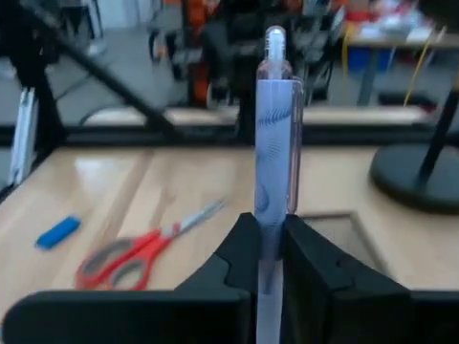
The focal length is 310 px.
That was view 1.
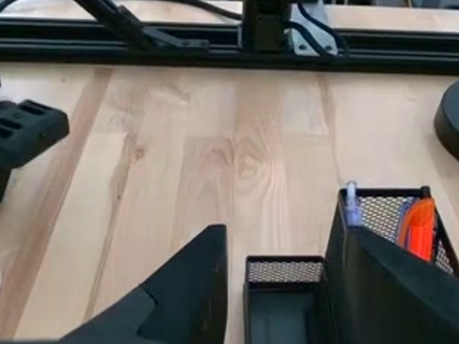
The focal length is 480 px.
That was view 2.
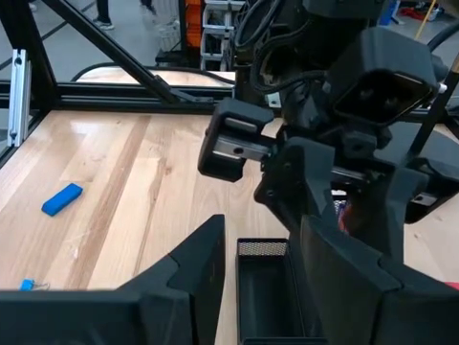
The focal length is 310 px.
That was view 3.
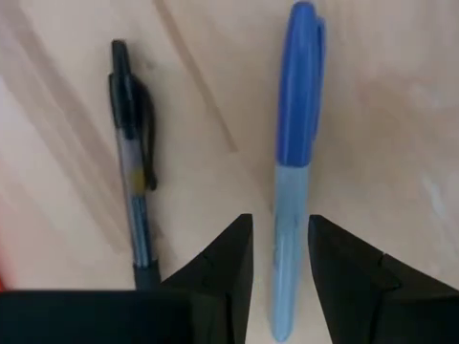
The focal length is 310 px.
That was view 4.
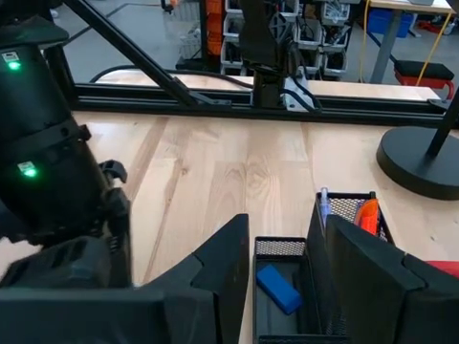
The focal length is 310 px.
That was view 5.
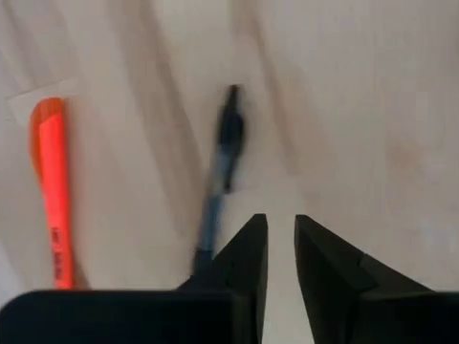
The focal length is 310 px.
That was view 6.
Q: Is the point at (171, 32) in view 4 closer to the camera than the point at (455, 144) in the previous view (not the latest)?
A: Yep.
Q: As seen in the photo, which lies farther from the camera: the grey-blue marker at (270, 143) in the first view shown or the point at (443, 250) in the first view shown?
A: The point at (443, 250) in the first view shown.
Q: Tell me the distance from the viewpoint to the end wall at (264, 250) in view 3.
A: Roughly 13 inches.
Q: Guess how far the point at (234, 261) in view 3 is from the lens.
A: Roughly 13 inches.
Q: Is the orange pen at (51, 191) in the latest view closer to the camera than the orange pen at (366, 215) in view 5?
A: Yep.
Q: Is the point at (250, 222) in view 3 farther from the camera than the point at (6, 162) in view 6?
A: Yep.
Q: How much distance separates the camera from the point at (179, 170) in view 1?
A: Roughly 19 inches.
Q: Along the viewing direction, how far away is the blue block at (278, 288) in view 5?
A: Roughly 12 inches.
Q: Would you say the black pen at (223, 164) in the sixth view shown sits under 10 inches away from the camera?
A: Yep.
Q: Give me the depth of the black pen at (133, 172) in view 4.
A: Roughly 5 inches.
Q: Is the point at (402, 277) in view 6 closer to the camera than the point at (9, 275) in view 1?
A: Yep.
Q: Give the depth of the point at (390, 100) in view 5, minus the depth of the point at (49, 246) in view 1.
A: 9 inches.
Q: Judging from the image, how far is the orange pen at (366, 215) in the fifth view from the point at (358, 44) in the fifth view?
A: Roughly 127 inches.
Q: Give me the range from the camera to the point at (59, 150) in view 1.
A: Roughly 22 inches.
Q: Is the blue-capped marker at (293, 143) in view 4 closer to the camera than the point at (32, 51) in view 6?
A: Yep.
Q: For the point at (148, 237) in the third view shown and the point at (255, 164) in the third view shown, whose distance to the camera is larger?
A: The point at (255, 164) in the third view shown.
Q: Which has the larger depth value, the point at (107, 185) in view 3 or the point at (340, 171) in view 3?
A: The point at (107, 185) in view 3.
